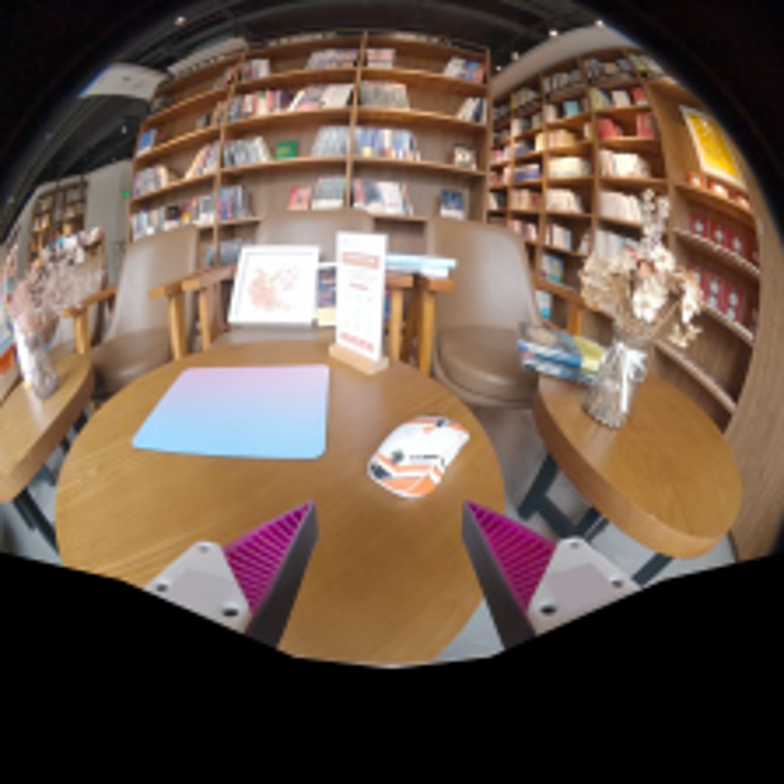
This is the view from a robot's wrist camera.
Q: Confirm or deny: the mouse is wider than 10 cm. Yes or no?
A: no
Q: Tell me the distance from the viewpoint to the mouse.
A: 27.5 cm
